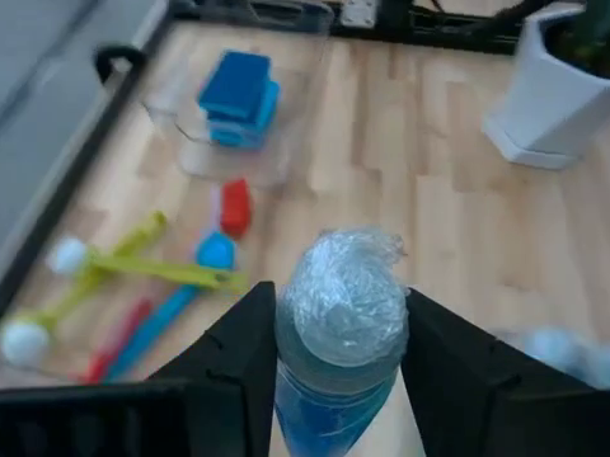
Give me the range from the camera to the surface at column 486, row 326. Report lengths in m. I'd say 0.418 m.
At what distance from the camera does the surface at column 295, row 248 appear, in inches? Close to 18.4 in.
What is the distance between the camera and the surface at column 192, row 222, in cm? Its depth is about 47.5 cm.
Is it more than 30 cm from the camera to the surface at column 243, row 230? Yes
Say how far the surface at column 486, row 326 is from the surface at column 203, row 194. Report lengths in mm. ~348 mm
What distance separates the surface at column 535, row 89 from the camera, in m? About 0.465 m from the camera.
